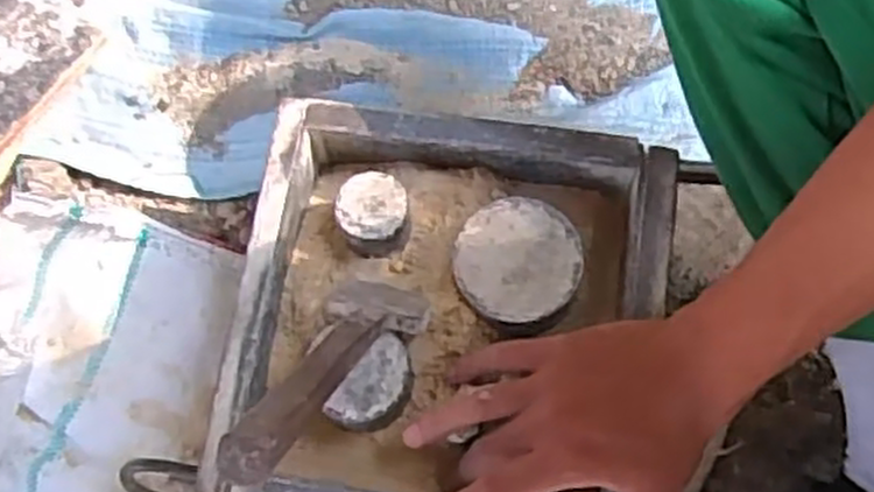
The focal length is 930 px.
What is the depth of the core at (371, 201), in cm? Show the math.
Opposite edges: (334, 205), (408, 205)
Physical size ~ 4.4 cm
Size in the image = 408 - 334 = 74 px
Depth = focal length * physical size / size in the image = 930 * 4.4 / 74 = 55.3 cm
